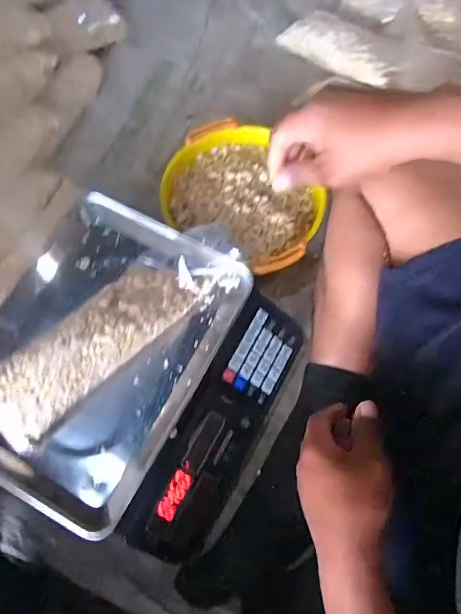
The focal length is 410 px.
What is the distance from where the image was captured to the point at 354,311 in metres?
0.500

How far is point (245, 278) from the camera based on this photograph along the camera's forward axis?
0.495 meters

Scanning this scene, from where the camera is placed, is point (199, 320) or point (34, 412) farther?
point (199, 320)

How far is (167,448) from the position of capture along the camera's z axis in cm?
44.0

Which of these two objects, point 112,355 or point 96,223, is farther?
point 96,223

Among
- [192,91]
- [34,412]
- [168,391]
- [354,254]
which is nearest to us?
[34,412]

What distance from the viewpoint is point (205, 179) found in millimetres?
593

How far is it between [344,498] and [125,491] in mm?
224

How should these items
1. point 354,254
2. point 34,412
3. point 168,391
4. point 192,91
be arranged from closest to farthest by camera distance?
1. point 34,412
2. point 168,391
3. point 354,254
4. point 192,91

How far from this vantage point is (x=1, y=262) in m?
0.602

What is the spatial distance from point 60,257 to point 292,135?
0.964 ft

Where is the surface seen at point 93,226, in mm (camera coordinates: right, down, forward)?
(-170, -93, 517)

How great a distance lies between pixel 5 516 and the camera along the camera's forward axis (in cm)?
46.6

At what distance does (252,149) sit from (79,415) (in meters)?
0.435

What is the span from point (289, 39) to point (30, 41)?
0.408m

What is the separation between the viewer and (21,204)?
617mm

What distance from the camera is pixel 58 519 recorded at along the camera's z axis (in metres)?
0.371

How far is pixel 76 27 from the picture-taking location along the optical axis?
2.377ft

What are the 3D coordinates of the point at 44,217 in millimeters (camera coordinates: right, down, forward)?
(-283, -126, 633)

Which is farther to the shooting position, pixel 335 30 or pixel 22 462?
pixel 335 30

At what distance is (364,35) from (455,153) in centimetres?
43.1

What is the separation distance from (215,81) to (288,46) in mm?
142

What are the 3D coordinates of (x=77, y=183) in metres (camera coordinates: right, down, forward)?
(-0.242, -0.184, 0.669)
